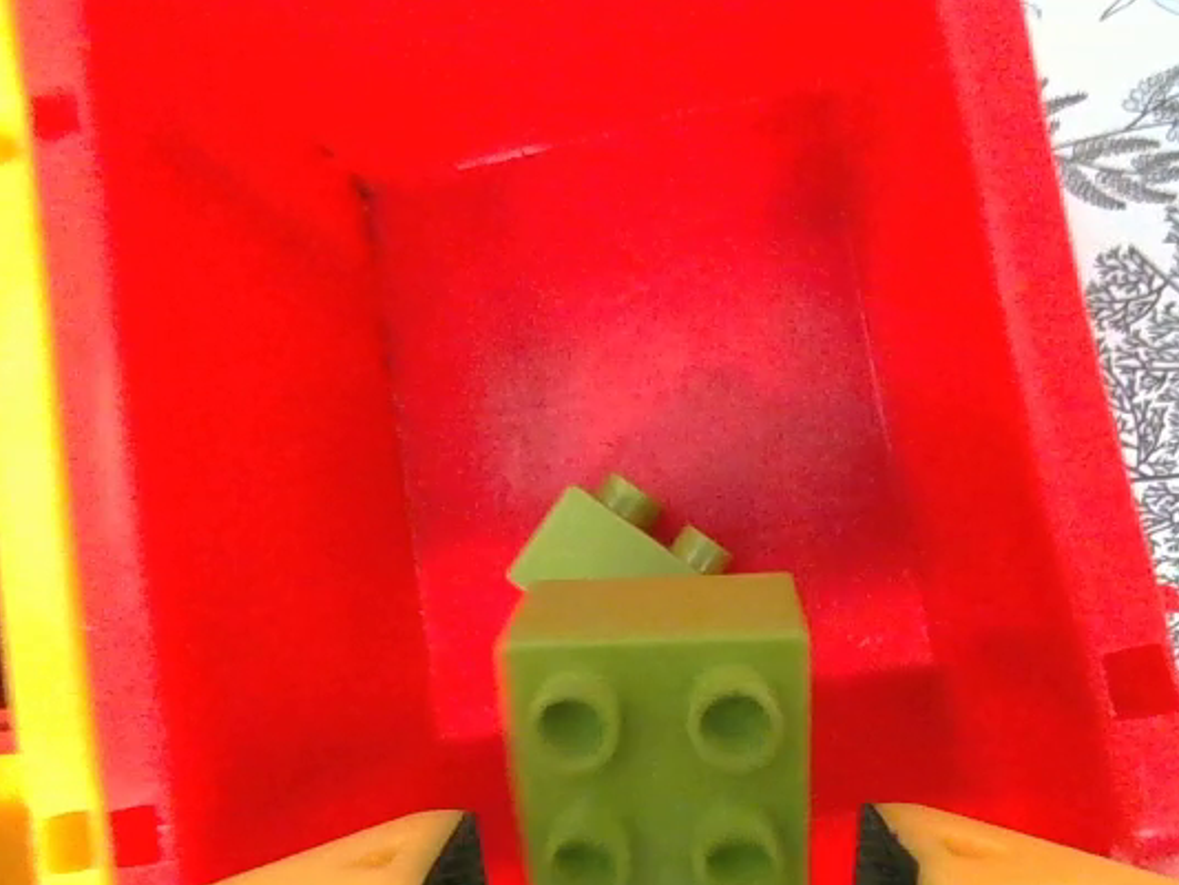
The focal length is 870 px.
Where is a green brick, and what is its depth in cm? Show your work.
Pixel: (660, 686)
Endpoints: (520, 813), (806, 813)
Size in the image = 806 − 520 = 286 px
Actual size ≈ 2.8 cm
Distance from the camera = focal length × actual size ÷ size in the image = 870 × 2.8 ÷ 286 = 8.5 cm
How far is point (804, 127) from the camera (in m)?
0.17
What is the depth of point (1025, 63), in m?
0.09
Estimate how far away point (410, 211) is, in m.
0.18
